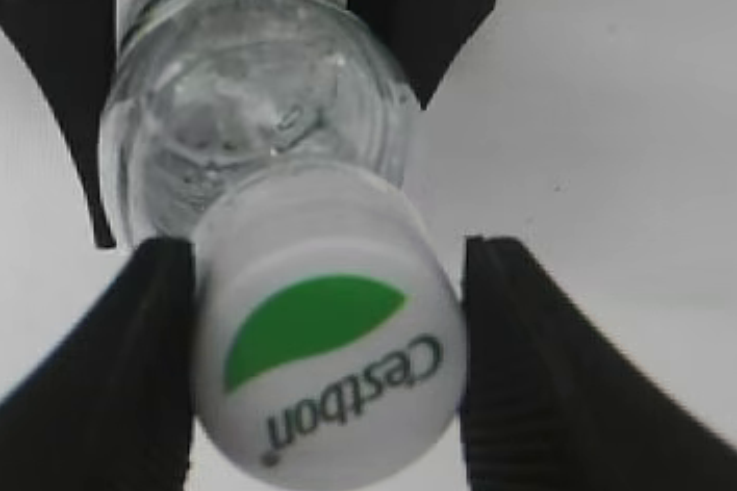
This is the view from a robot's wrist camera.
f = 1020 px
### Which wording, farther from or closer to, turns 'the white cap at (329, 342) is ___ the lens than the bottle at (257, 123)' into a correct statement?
closer to

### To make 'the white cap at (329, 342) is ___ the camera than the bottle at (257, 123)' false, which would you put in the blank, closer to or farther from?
farther from

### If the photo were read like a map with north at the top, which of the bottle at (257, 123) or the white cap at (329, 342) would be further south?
the white cap

